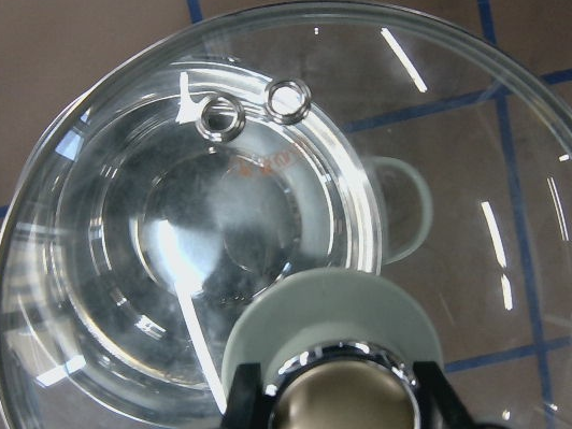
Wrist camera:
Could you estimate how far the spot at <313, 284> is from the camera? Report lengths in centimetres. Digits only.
16.1
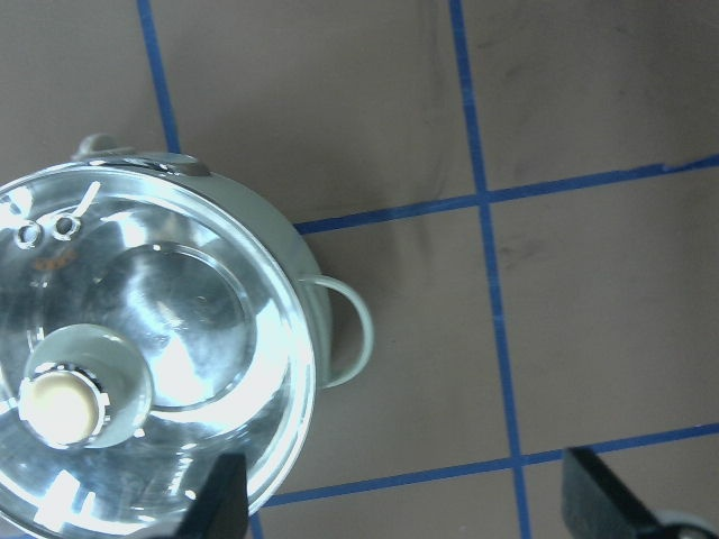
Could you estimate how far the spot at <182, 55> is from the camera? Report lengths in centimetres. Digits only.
40.8
